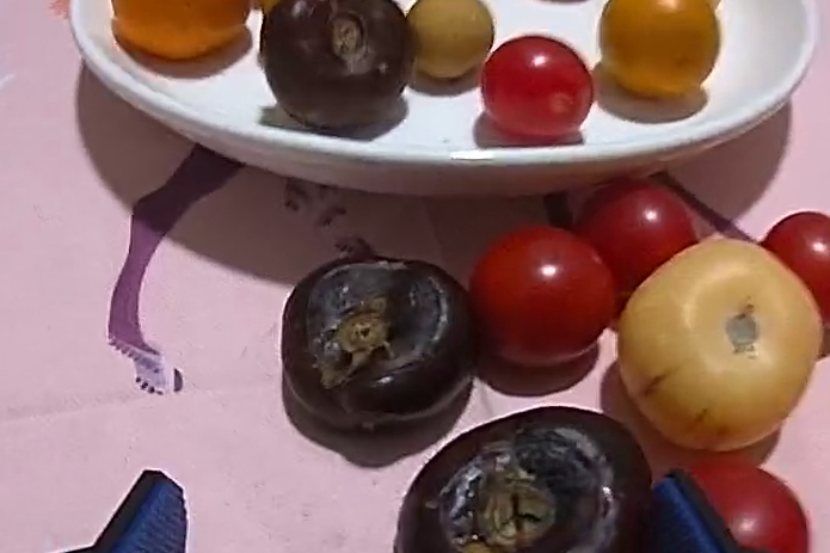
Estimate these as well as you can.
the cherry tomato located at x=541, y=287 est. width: 3.0 centimeters
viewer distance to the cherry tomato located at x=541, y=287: 14.8 centimeters
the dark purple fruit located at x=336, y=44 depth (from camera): 18.4 centimeters
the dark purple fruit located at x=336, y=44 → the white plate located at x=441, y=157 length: 5.6 centimeters
